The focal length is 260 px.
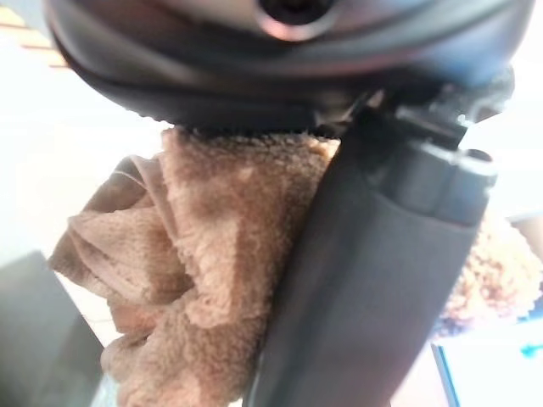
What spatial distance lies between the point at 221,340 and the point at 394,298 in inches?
2.19

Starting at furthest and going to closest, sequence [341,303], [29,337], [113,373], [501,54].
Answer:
[29,337] > [113,373] > [341,303] > [501,54]

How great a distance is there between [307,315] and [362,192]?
0.127 ft

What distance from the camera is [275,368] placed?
0.082 m

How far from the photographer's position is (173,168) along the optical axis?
75mm

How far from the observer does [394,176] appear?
0.205 ft

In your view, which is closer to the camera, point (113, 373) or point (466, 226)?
point (466, 226)

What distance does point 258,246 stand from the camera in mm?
81

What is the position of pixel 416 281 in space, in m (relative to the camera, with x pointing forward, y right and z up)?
(0.068, 0.035, -0.018)

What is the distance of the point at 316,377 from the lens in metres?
0.078

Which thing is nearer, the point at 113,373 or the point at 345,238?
the point at 345,238

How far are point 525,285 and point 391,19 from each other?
8.8 cm

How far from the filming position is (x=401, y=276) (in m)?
0.068

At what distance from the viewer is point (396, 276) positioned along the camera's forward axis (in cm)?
6.8

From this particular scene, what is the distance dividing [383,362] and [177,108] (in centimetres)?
9.0

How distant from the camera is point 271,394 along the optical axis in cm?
8.4

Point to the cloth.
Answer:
(186, 279)

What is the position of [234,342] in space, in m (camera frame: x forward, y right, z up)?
(0.085, -0.016, -0.043)
